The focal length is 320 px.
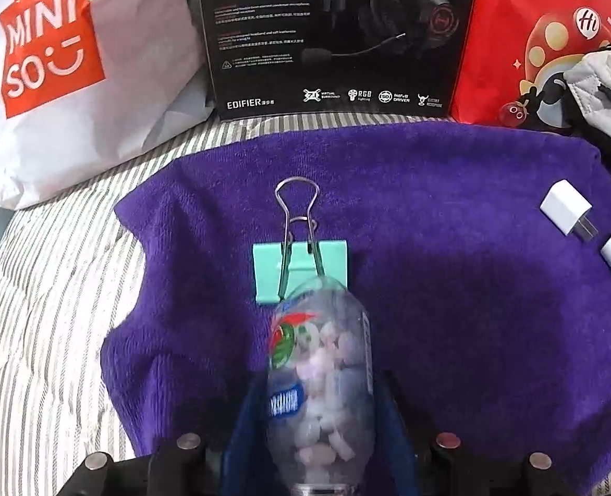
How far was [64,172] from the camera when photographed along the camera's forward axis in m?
0.199

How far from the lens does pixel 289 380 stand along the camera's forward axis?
8.9 centimetres

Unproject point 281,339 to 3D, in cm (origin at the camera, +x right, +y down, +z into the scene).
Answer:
(-0.8, 2.9, 9.9)

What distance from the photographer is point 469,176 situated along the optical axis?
0.645ft

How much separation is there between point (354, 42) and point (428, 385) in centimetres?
24.5

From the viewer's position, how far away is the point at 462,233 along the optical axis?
0.169 metres

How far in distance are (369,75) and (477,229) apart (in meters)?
0.159

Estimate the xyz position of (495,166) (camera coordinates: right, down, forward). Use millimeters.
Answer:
(136, -64, 199)

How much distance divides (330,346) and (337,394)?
15 millimetres

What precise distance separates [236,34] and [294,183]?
143mm

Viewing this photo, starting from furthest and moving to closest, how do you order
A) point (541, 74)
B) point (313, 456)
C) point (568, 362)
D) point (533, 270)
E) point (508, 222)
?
1. point (541, 74)
2. point (508, 222)
3. point (533, 270)
4. point (568, 362)
5. point (313, 456)

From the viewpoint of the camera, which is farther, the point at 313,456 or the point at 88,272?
the point at 88,272

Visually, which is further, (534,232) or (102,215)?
(102,215)

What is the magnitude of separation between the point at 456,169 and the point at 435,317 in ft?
0.372

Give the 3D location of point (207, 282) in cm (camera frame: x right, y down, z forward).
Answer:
(-4.3, 1.4, 13.4)

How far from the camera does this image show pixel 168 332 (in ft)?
0.330

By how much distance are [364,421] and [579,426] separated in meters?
0.121

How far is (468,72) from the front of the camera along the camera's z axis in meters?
0.228

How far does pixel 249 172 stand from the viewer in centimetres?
17.2

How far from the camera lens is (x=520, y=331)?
0.423 feet

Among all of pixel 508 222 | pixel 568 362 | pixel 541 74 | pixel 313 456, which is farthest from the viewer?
pixel 541 74

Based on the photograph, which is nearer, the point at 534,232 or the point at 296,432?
the point at 296,432

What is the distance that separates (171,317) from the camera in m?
0.105
